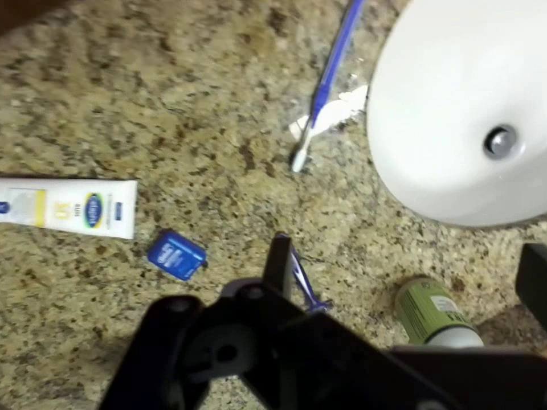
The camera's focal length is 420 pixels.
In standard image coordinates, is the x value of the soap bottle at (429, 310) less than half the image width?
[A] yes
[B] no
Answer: B
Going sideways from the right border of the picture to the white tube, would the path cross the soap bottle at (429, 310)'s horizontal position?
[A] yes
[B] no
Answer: A
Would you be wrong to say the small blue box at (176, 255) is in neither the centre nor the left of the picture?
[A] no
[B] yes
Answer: B
